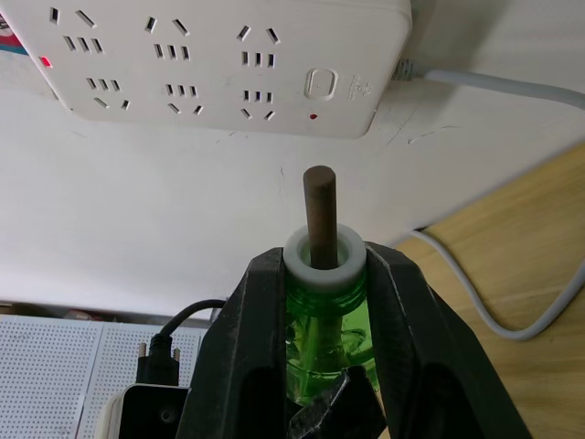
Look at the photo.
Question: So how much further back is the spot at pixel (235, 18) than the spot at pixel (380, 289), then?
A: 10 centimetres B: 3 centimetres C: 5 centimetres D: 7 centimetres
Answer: D

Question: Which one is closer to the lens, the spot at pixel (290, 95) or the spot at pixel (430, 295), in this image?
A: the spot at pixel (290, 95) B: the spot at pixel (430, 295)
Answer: B

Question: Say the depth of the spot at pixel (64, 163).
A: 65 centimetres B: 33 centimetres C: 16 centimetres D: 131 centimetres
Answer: B

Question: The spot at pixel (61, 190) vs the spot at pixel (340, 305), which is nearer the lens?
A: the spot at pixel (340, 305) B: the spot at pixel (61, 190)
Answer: A

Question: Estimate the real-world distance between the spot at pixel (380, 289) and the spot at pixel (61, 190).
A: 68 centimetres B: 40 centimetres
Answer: B

